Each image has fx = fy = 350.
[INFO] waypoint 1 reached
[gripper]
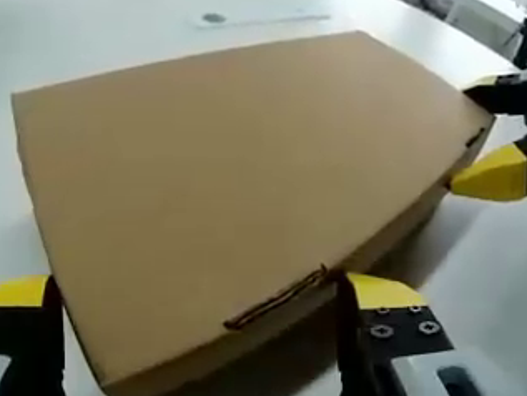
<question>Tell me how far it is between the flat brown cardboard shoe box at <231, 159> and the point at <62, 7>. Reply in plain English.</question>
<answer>I get 53.6 cm.</answer>
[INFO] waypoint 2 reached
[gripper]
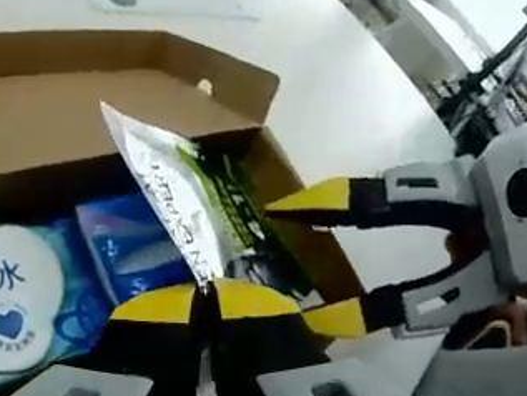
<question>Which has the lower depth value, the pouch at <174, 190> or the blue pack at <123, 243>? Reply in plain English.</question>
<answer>The pouch, I think.</answer>
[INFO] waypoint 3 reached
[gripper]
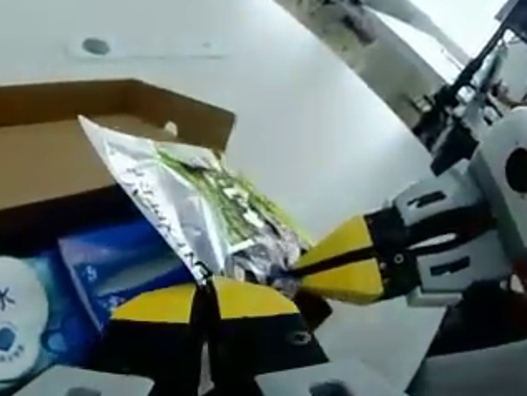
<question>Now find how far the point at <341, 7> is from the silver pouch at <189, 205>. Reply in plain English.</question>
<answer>They're about 459.1 cm apart.</answer>
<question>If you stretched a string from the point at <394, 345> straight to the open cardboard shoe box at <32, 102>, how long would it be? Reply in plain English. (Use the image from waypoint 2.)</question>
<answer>Just about 42.4 cm.</answer>
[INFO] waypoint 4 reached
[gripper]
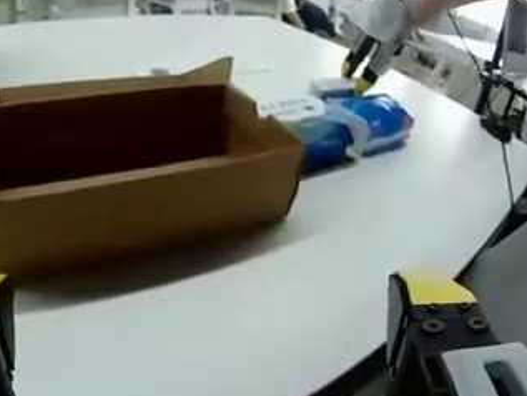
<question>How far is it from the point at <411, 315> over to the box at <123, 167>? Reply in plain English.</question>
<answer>They're about 35.8 cm apart.</answer>
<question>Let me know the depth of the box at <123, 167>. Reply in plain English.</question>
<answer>It's about 38.1 cm away.</answer>
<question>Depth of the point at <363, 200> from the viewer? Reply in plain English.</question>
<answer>Roughly 42.5 cm from the viewpoint.</answer>
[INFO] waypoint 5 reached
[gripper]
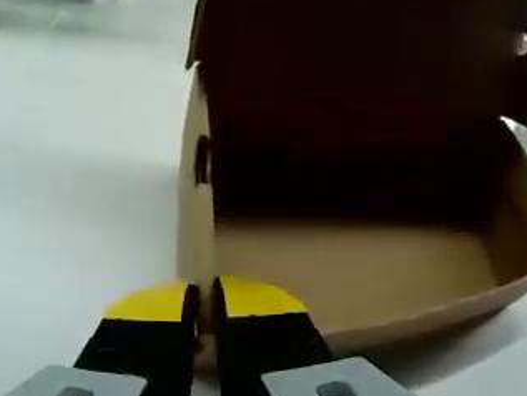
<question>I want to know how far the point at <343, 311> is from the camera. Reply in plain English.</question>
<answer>It's 21.9 cm away.</answer>
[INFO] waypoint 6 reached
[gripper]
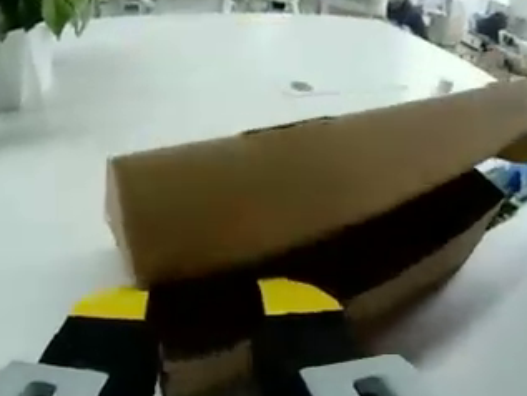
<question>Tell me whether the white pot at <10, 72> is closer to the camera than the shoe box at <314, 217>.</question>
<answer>nope</answer>
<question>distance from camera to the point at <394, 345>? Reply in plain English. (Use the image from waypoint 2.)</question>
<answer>About 36.2 cm from the camera.</answer>
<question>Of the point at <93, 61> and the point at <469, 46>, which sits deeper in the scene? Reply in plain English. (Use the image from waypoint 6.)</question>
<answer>The point at <469, 46>.</answer>
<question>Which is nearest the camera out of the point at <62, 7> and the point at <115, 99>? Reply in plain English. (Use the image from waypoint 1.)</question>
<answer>Should be the point at <115, 99>.</answer>
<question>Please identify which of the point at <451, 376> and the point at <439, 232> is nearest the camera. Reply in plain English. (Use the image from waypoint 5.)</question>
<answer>The point at <451, 376> is nearer the lens.</answer>
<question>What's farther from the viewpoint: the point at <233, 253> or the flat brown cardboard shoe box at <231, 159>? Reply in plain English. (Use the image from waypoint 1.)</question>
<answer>The flat brown cardboard shoe box at <231, 159> is deeper.</answer>
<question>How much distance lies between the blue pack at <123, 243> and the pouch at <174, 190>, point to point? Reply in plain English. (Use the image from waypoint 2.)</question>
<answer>Looks like 6.9 cm.</answer>
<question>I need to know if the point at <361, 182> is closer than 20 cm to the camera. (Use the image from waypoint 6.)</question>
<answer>yep</answer>
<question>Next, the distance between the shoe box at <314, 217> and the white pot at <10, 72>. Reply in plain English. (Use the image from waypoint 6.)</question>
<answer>Approximately 49.1 cm.</answer>
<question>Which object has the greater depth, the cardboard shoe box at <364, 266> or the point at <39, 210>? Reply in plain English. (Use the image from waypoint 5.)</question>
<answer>That would be the cardboard shoe box at <364, 266>.</answer>
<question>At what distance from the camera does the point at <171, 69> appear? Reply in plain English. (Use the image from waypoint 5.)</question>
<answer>Estimated at 33.9 cm.</answer>
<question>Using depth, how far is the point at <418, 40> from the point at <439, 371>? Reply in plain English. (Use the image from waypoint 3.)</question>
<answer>Looks like 266.7 cm.</answer>
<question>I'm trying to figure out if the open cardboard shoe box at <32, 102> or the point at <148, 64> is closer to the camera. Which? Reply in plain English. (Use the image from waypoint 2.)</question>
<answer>The open cardboard shoe box at <32, 102> is closer.</answer>
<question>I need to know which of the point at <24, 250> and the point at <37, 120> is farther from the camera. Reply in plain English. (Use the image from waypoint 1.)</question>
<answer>I think the point at <24, 250>.</answer>
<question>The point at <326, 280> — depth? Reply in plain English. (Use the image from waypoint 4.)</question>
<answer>Around 31.8 cm.</answer>
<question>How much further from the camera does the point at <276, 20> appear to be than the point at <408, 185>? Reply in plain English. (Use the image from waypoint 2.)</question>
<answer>38.3 cm more distance.</answer>
